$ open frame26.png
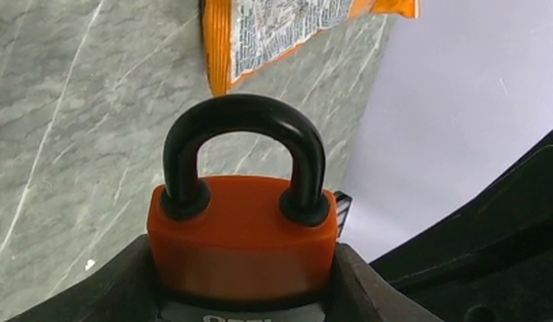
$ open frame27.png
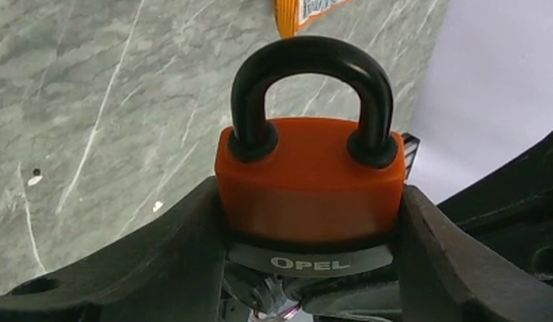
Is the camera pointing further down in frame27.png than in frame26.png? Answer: yes
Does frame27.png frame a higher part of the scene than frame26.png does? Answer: no
